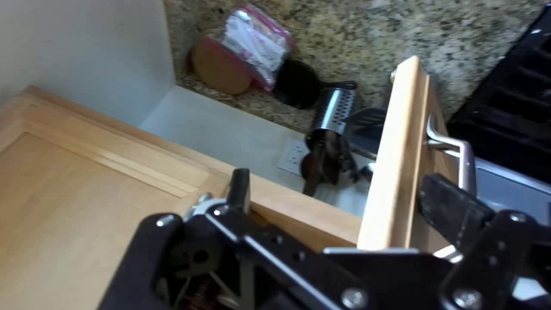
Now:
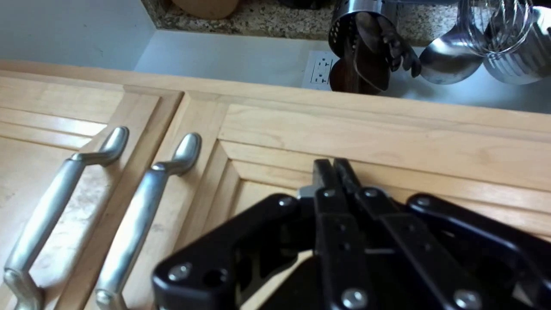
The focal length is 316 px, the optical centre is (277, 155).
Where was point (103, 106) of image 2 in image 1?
[197, 177]
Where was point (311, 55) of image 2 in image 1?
[289, 141]
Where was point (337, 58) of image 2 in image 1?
[308, 151]
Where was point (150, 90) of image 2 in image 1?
[220, 174]
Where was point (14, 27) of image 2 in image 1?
[95, 77]
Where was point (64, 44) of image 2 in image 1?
[118, 90]
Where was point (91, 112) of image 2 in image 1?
[191, 179]
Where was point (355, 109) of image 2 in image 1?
[321, 210]
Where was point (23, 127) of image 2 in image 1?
[148, 176]
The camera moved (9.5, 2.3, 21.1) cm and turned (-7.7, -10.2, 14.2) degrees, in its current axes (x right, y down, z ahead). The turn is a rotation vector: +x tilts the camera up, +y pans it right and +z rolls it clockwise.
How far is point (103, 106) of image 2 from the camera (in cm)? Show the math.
In image 1: (197, 177)
Lens distortion: small
Corrected for the turn = (197, 177) rotated by (7.7, 10.2, -14.2) degrees = (257, 146)
Disparity in x = 257 - 103 = 154 px
Pixels from centre = 257 - 277 = -20 px
Depth = (focal length * move right - pixels from centre * move ahead) / disparity = (316 * 9.5 - (-20) * 21.1) / 154 = (3002 - (-422)) / 154 = 3424 / 154 = 22.2 cm
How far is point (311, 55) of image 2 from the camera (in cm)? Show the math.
In image 1: (289, 141)
Lens distortion: small
Corrected for the turn = (289, 141) rotated by (7.7, 10.2, -14.2) degrees = (337, 88)
Disparity in y = 88 - 55 = 33 px
Pixels from centre = 88 - 155 = -67 px
Depth = (focal length * move down - pixels from centre * move ahead) / disparity = (316 * 2.3 - (-67) * 21.1) / 33 = (726.8 - (-1413.7)) / 33 = 2140.5 / 33 = 64.9 cm
